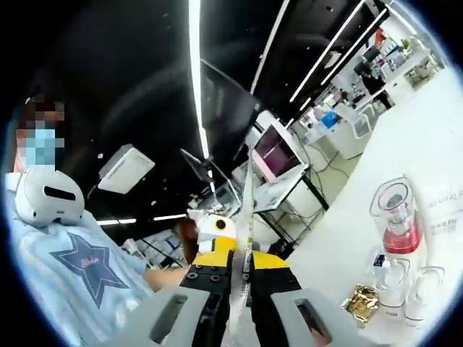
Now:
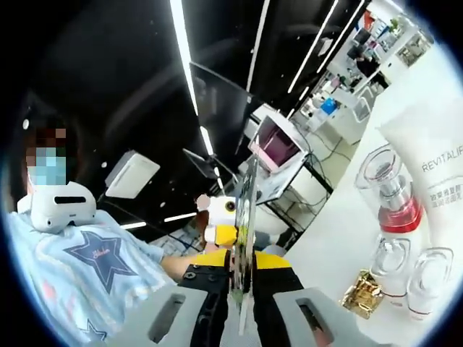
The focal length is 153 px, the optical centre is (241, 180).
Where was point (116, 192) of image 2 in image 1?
[109, 185]
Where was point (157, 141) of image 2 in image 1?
[155, 137]
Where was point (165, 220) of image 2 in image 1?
[154, 219]
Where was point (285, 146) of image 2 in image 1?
[285, 157]
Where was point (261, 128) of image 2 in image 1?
[263, 137]
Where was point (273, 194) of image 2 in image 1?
[269, 204]
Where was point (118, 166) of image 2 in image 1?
[113, 159]
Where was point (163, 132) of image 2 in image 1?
[162, 129]
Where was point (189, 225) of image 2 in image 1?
[178, 226]
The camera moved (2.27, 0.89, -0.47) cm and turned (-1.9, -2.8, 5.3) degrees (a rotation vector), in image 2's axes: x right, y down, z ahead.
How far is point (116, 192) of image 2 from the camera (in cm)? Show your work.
Same point in image 1: (109, 185)
Lens distortion: too large to triangulate
Estimated depth ≈ 196.1 cm
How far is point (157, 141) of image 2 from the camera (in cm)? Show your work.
Same point in image 1: (155, 137)
Lens distortion: too large to triangulate
Estimated depth ≈ 232.0 cm
